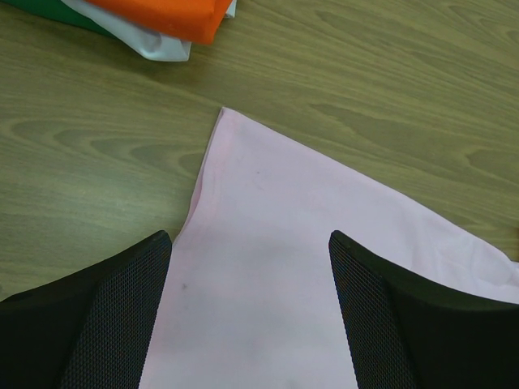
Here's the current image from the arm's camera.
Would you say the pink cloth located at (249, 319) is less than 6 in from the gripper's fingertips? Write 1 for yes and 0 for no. 1
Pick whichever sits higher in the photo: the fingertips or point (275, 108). point (275, 108)
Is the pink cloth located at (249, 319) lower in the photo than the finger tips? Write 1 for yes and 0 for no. 1
